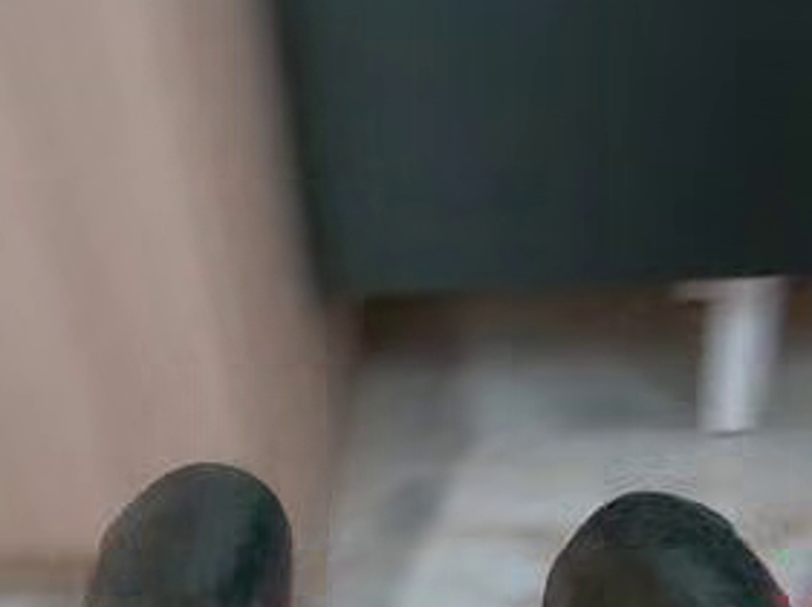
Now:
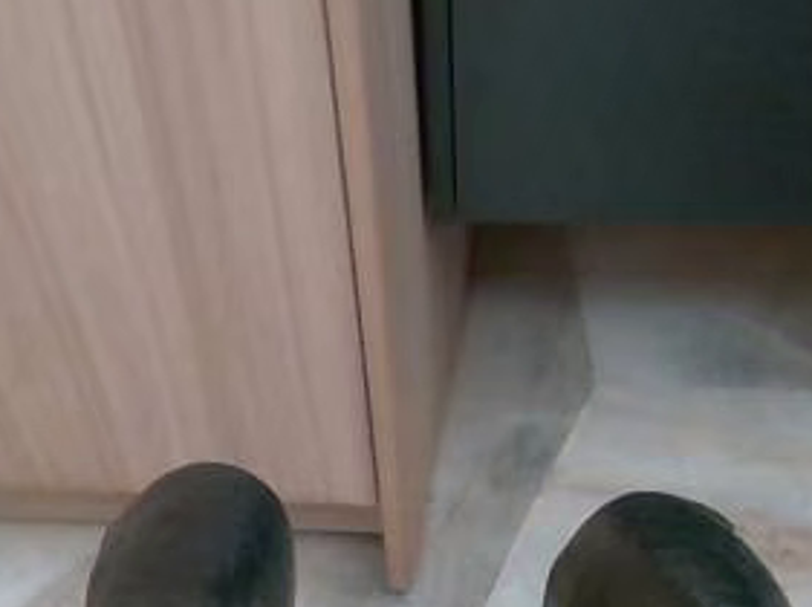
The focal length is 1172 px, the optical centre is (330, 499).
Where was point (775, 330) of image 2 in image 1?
[636, 380]
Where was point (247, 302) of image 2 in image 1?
[144, 375]
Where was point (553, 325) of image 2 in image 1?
[436, 389]
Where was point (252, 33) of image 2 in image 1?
[132, 143]
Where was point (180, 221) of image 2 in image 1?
[80, 307]
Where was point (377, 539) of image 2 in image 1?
hidden
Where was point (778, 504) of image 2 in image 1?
hidden
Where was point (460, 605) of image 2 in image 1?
out of view
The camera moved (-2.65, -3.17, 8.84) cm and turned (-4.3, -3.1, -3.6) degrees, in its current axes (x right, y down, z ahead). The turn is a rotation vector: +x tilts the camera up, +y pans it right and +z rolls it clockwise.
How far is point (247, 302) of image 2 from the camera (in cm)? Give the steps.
Match in image 1: (144, 375)
Lens distortion: small
With the camera's turn undone = (144, 375) rotated by (4.3, 3.1, 3.6) degrees = (218, 277)
Disparity in x = 218 − 247 = -29 px
Pixels from centre = 218 − 330 = -112 px
Depth = (focal length × move right − pixels from centre × move ahead) / disparity = (1172 × (-2.65) − (-112) × 8.84) / (-29) = (-3105.8 − (-990.08)) / (-29) = -2115.72 / (-29) = 73.0 cm
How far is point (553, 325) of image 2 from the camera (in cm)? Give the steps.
Match in image 1: (436, 389)
Lens distortion: small
With the camera's turn undone = (436, 389) rotated by (4.3, 3.1, 3.6) degrees = (511, 308)
Disparity in x = 511 − 553 = -42 px
Pixels from centre = 511 − 330 = 181 px
Depth = (focal length × move right − pixels from centre × move ahead) / disparity = (1172 × (-2.65) − 181 × 8.84) / (-42) = (-3105.8 − 1600.04) / (-42) = -4705.84 / (-42) = 112.0 cm
